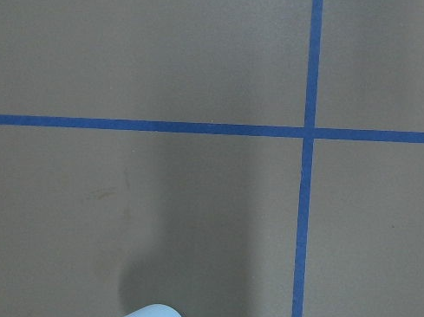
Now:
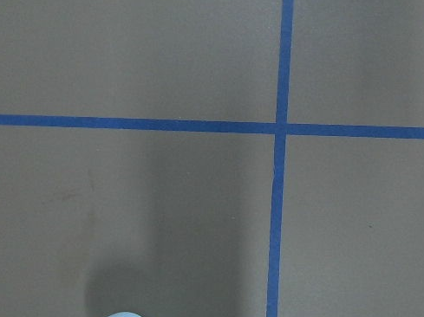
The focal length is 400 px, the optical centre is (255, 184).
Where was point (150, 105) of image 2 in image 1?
[184, 109]
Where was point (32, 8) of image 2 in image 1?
[72, 15]
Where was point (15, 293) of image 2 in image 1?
[54, 284]
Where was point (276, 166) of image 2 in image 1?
[303, 168]
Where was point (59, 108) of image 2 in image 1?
[97, 111]
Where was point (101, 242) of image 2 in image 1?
[135, 237]
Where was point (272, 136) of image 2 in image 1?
[300, 140]
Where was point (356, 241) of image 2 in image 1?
[379, 240]
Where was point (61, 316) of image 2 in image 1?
[98, 307]
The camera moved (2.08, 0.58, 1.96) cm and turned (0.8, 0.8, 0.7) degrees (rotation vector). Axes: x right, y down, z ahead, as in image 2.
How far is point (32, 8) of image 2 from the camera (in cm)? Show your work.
Match in image 1: (72, 15)
Lens distortion: small
Corrected for the turn = (72, 15) rotated by (-0.8, -0.8, -0.7) degrees = (64, 23)
Disparity in x = 64 - 32 = 32 px
Pixels from centre = 64 - 255 = -191 px
Depth = (focal length * move right - pixels from centre * move ahead) / disparity = (400 * 2.08 - (-191) * 1.96) / 32 = (832 - (-374.36)) / 32 = 1206.36 / 32 = 37.7 cm
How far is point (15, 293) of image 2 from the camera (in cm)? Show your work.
Match in image 1: (54, 284)
Lens distortion: small
Corrected for the turn = (54, 284) rotated by (-0.8, -0.8, -0.7) degrees = (47, 293)
Disparity in x = 47 - 15 = 32 px
Pixels from centre = 47 - 255 = -208 px
Depth = (focal length * move right - pixels from centre * move ahead) / disparity = (400 * 2.08 - (-208) * 1.96) / 32 = (832 - (-407.68)) / 32 = 1239.68 / 32 = 38.7 cm
